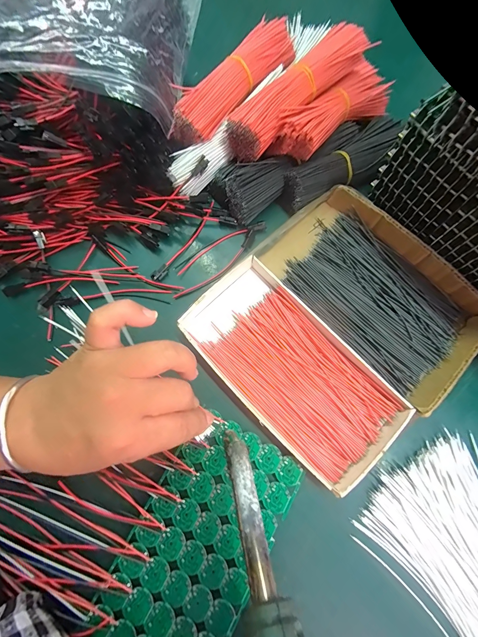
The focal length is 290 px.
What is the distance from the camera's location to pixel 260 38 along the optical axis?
0.274 m

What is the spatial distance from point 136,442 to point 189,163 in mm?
236

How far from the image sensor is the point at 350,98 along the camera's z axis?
0.276 m

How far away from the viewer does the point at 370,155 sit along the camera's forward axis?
0.287 meters

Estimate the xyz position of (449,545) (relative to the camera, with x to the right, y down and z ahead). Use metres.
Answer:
(0.162, 0.175, 0.227)

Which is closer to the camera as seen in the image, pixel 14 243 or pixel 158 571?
pixel 158 571

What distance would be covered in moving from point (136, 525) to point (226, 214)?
27.8cm

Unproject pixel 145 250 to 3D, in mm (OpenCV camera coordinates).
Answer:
(-93, -68, 293)

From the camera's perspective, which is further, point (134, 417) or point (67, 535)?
point (67, 535)

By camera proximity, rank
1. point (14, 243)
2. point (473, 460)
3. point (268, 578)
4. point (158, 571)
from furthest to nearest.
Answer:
point (14, 243) > point (473, 460) > point (158, 571) > point (268, 578)

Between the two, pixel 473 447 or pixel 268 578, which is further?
pixel 473 447

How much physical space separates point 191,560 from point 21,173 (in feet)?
1.179

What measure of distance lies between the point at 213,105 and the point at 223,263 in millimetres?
138

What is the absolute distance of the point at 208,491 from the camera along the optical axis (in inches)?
9.13

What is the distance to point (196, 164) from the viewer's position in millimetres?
268

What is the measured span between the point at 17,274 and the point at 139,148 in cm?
16.1

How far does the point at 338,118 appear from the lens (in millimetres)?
271

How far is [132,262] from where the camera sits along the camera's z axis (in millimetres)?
289

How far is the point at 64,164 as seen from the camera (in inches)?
10.85

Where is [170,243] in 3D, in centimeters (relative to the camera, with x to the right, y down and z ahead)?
(-7.0, -7.6, 29.8)

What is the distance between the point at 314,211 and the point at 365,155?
0.072 meters

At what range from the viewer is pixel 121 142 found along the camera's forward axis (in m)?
0.253

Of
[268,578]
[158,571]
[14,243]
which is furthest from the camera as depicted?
[14,243]
